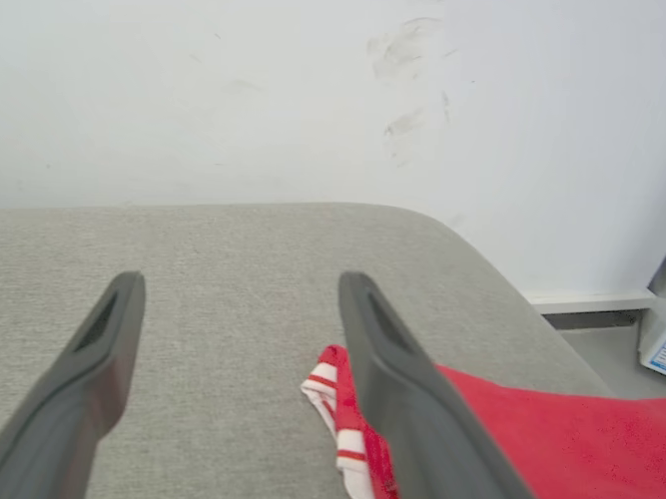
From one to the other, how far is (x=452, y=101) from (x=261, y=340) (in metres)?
0.47

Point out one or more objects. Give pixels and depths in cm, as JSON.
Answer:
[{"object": "garment", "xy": [616, 494], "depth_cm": 22.6}, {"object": "white wall", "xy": [97, 55], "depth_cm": 49.9}]

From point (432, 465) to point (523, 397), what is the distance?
8.80 inches

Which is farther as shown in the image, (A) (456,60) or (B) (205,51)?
(A) (456,60)

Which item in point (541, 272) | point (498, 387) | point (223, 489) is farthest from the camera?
point (541, 272)

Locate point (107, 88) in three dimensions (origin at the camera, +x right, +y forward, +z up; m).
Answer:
(-0.254, 0.519, 0.185)

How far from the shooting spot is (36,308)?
0.897ft

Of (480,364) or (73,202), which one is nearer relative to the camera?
(480,364)

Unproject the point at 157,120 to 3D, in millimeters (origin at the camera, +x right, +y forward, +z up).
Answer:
(-208, 555, 155)

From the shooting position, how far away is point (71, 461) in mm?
60

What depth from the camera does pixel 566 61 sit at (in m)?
0.66

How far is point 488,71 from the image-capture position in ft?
2.11

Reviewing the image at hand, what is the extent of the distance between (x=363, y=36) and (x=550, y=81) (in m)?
0.26

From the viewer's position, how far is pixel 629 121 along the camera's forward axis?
0.74 metres

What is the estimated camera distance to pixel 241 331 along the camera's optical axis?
0.29 metres

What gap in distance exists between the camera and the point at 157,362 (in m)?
0.26

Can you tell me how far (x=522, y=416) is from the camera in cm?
26.0
